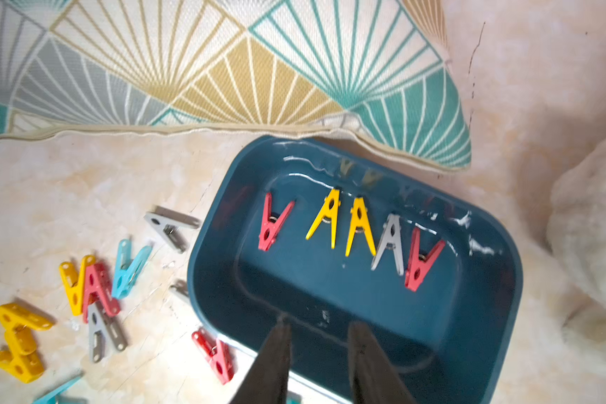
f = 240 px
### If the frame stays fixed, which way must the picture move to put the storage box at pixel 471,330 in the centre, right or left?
left

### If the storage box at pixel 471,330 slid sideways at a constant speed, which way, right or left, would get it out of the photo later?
left

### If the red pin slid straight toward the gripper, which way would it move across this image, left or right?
right

